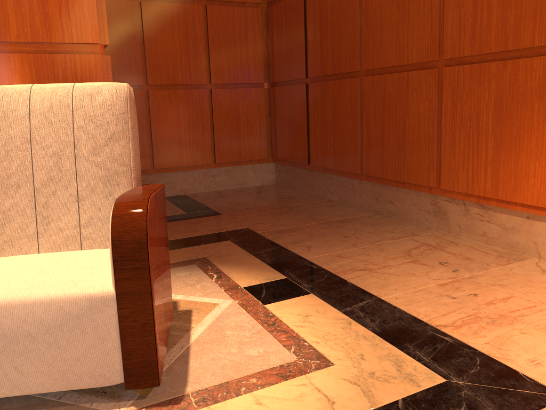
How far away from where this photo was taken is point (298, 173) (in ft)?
15.6

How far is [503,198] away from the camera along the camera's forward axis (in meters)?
2.61

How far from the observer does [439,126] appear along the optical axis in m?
2.99

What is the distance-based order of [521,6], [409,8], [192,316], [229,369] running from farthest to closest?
[409,8], [521,6], [192,316], [229,369]

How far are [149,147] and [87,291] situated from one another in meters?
3.35

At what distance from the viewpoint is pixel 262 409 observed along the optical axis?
1.35 m

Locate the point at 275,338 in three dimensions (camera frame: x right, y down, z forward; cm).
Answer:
(1, 57, 176)

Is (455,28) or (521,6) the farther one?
(455,28)

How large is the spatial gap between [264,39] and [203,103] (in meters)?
0.96

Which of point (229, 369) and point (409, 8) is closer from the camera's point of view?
point (229, 369)

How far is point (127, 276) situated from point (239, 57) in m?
3.81

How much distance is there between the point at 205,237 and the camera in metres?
3.17

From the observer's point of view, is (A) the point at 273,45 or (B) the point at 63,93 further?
(A) the point at 273,45

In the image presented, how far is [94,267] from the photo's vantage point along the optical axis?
1.49m

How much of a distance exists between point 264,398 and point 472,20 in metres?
2.31

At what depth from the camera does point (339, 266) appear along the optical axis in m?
2.51

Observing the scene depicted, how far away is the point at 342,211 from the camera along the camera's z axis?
12.4 ft

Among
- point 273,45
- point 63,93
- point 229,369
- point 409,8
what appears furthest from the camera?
point 273,45

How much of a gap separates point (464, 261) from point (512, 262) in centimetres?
24

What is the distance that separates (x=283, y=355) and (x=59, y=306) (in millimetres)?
750

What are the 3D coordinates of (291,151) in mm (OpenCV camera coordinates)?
(189, -347, 4729)

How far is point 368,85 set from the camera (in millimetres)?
3546

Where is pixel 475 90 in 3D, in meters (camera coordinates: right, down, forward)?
(1.16, -0.54, 2.69)
